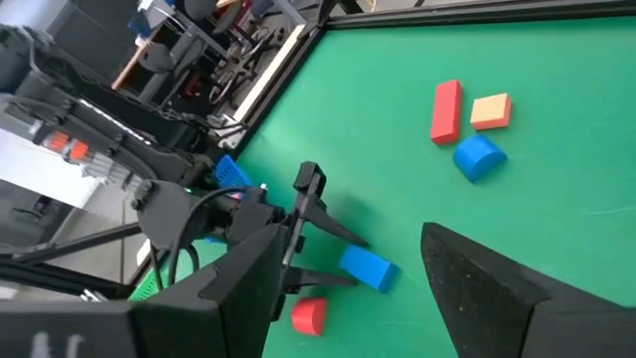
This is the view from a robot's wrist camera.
(1) How far apart, point to point, are point 416,125 and point 510,327?
A: 0.35 m
B: 0.52 m
Solution: A
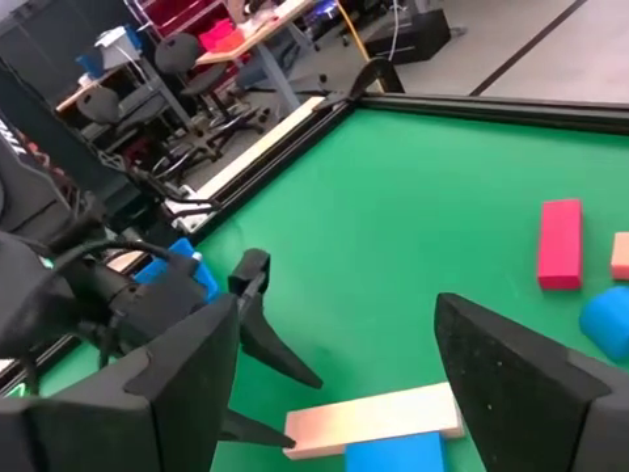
(2) How far apart, point to point, are point 437,133 and point 480,226?
A: 0.30 m
B: 0.18 m
Solution: B
